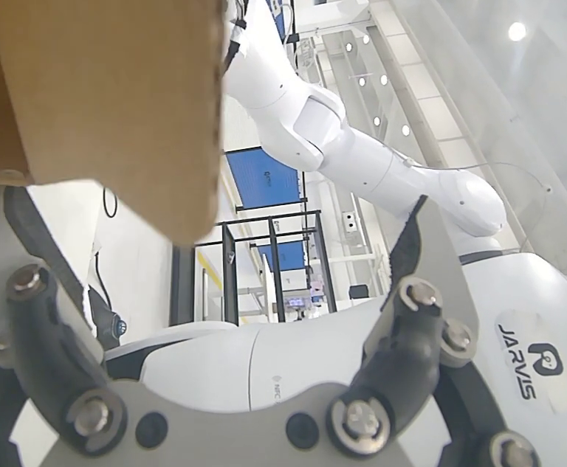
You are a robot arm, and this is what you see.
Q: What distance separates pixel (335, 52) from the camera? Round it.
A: Depth: 598 centimetres.
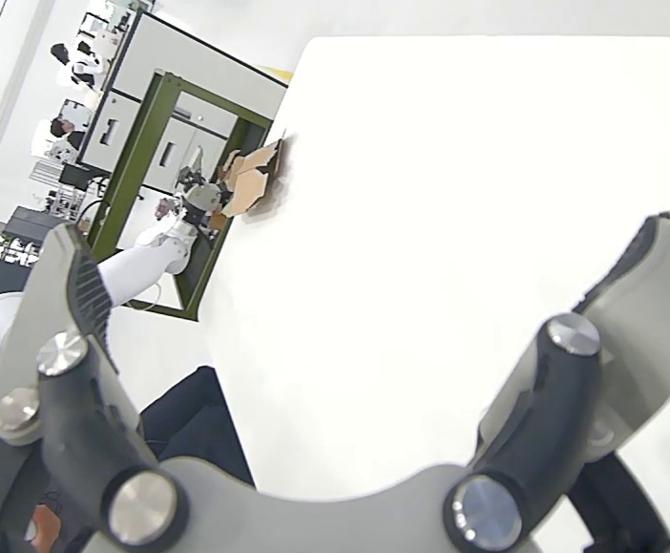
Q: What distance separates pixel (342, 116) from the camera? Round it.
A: Depth: 64 centimetres.
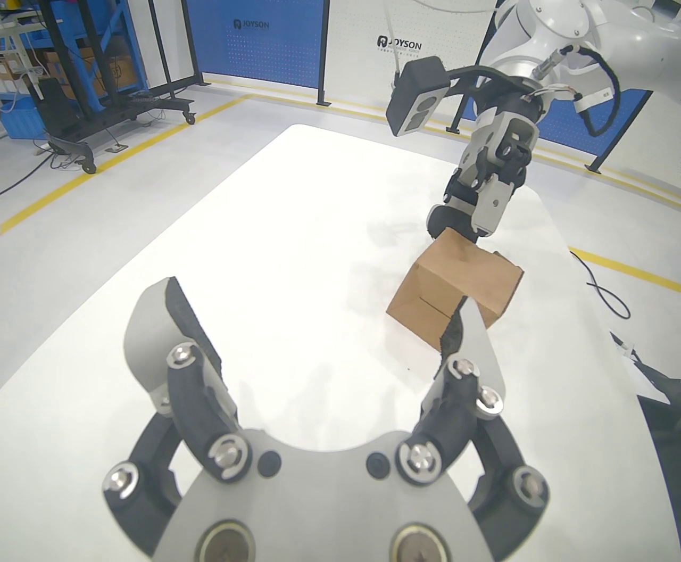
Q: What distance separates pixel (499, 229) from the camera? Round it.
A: Depth: 43 centimetres.
